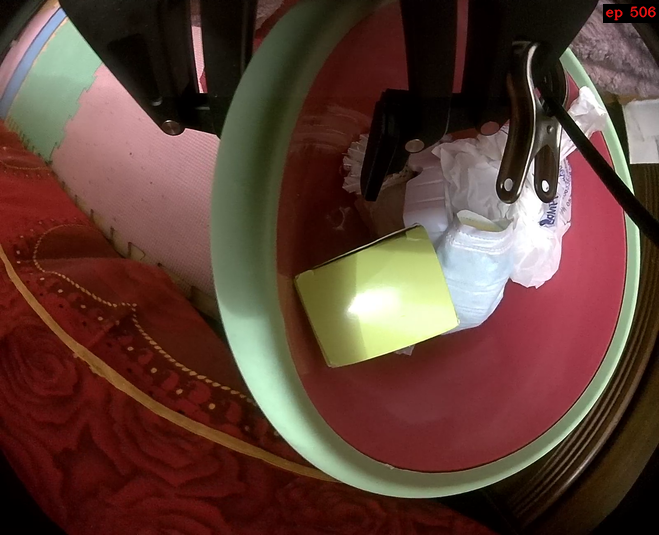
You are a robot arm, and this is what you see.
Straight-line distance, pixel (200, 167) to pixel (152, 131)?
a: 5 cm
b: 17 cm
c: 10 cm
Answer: c
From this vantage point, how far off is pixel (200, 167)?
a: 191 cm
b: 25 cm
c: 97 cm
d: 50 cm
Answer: b
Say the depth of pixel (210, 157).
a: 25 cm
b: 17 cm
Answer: a
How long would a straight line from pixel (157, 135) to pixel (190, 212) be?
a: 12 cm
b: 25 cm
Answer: a
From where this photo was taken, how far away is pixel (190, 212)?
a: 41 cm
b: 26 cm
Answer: b
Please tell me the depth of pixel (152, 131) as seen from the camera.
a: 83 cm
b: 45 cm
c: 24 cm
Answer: c
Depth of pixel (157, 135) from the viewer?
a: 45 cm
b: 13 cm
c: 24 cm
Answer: c
